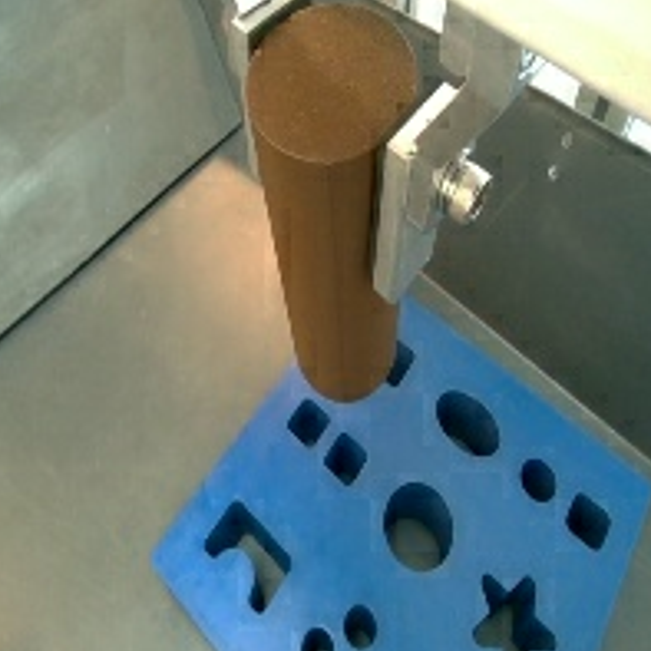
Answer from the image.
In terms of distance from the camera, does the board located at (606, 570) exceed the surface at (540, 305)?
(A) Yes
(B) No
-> B
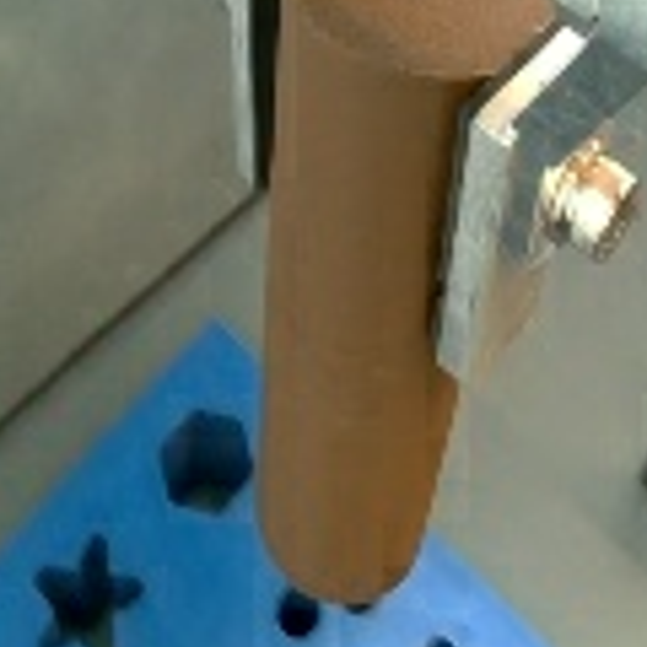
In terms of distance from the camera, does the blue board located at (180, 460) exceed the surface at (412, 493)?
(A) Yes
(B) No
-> A
